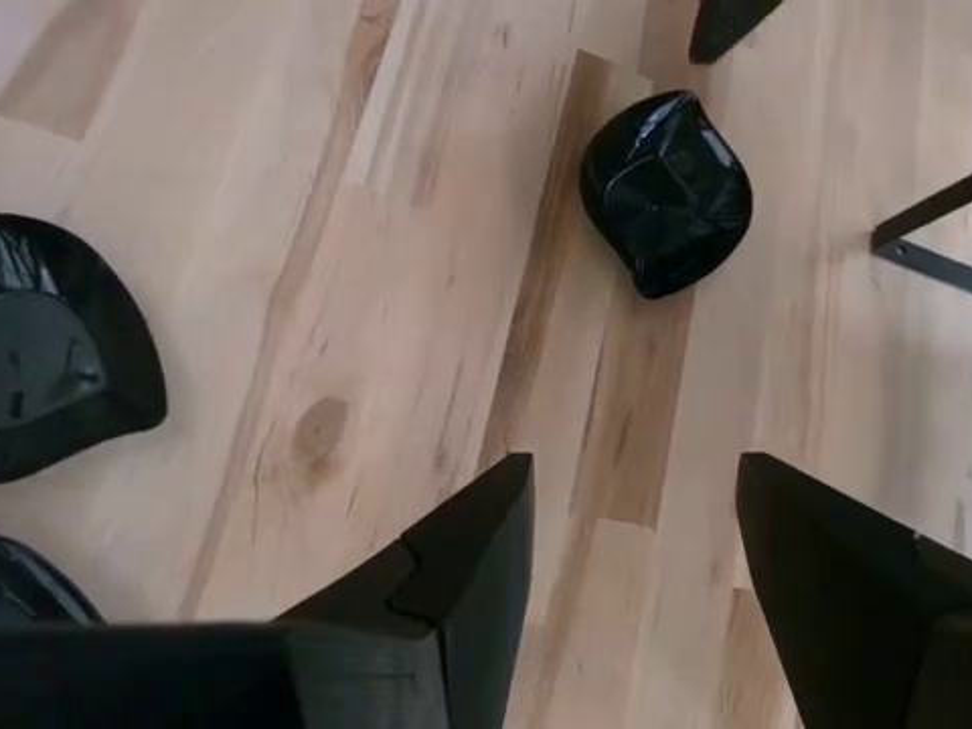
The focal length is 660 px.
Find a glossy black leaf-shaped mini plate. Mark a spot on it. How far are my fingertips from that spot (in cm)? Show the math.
Where the fingertips would meet: at (647, 476), depth ≈ 10.9 cm
Glossy black leaf-shaped mini plate: at (41, 365), depth ≈ 23.5 cm
Forward = object depth - fingertip depth = 23.5 - 10.9 = 12.6 cm
Right of the fingertips ≈ -20.7 cm
Down from the fingertips ≈ -1.8 cm
Straight-line distance = √(forward² + right² + down²) = √(12.6² + (-20.7)² + (-1.8)²) = 24.3 cm
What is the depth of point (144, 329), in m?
0.230
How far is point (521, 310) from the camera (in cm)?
30.4
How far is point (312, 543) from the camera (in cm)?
25.7
